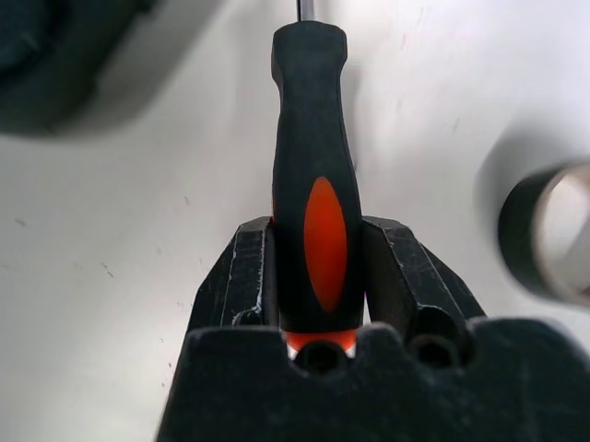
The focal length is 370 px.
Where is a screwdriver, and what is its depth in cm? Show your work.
Location: (316, 203)
Edges: (273, 175), (354, 173)
Apparent size = sqrt((354 - 273)^2 + (175 - 173)^2) = 81 px
True size: about 2.2 cm
Depth = focal length * true size / apparent size = 370 * 2.2 / 81 = 10.0 cm
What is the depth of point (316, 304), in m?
0.090
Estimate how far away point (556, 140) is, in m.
0.128
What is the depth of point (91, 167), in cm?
11.0
